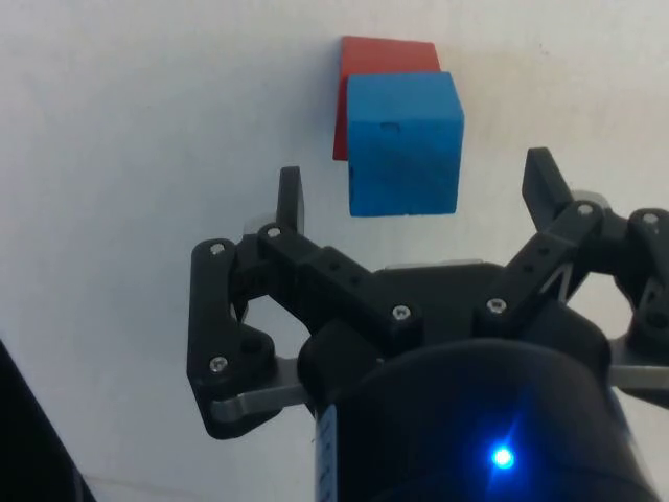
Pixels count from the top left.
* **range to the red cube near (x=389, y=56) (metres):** 0.33
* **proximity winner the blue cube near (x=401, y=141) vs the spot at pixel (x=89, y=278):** blue cube near (x=401, y=141)
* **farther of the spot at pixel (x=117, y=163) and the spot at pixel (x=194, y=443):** spot at pixel (x=194, y=443)
